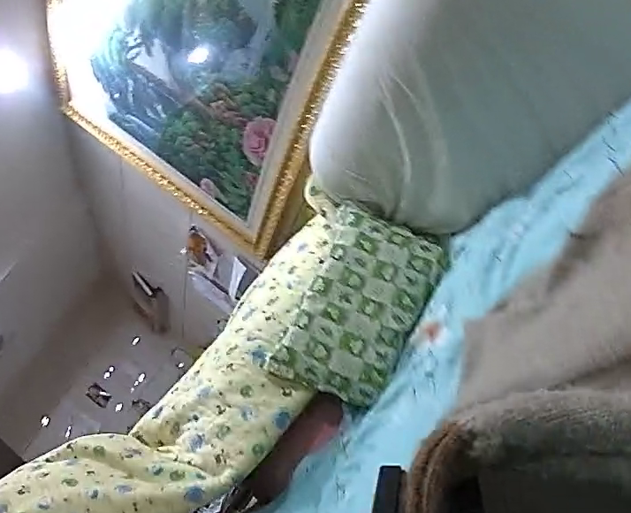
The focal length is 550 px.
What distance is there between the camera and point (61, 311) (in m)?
2.961

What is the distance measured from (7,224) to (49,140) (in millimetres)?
410

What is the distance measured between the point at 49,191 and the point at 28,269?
17.86 inches

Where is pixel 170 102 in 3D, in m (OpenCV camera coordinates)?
(-0.439, -0.460, 1.536)

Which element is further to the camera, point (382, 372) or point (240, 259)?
point (240, 259)

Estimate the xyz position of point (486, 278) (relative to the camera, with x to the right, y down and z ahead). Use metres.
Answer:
(0.222, 0.026, 0.687)

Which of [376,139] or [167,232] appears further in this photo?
[167,232]

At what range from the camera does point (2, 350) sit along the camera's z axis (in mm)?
2604

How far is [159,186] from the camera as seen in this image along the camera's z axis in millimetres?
1894

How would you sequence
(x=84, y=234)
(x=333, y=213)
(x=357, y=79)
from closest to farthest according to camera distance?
(x=357, y=79), (x=333, y=213), (x=84, y=234)

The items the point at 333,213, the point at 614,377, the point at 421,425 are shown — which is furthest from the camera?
the point at 333,213

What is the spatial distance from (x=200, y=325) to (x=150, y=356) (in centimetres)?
57.9

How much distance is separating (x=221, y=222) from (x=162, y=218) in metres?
0.427

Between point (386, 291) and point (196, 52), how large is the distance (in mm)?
840

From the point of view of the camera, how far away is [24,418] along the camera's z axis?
2.826 meters

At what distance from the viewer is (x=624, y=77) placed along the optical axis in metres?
0.539

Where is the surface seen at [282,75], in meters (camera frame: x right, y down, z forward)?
(-0.088, -0.418, 1.217)

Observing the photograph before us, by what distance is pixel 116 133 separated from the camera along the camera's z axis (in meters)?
1.837

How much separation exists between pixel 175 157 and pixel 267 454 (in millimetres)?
1165

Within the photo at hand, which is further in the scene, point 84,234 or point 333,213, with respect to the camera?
point 84,234

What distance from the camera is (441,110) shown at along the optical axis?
0.747 m

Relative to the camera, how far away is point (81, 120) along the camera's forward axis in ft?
6.140

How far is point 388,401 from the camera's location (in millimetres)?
785
